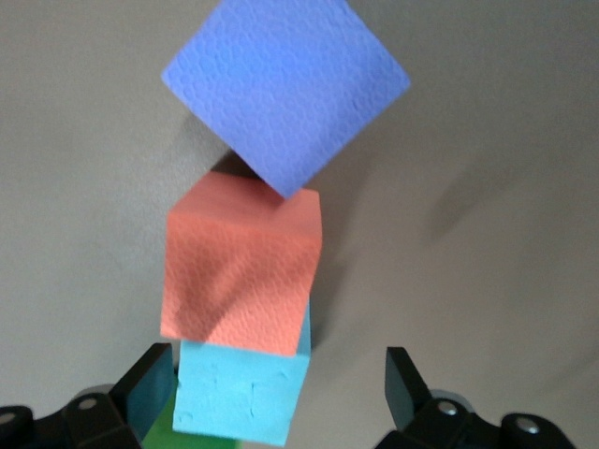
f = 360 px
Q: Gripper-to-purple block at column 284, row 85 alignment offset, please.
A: Along its own axes, the gripper should go toward the purple block at column 284, row 85 by 0.2 inches to the right and 4.4 inches up.
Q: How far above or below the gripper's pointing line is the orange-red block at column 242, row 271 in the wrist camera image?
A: According to the wrist camera, the orange-red block at column 242, row 271 sits relative to the claw's center line at 1.9 inches up.
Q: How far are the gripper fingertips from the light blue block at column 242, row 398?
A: Measured at the fingertips, my distance to the light blue block at column 242, row 398 is 1.1 inches.
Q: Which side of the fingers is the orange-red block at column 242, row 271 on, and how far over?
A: The lateral shift required before the jaws line up with the orange-red block at column 242, row 271 is 0.5 inches to the left.
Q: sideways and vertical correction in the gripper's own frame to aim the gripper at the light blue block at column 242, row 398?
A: To center the light blue block at column 242, row 398 on the tool axis, the gripper moves 0.7 inches to the left and 0.8 inches down.
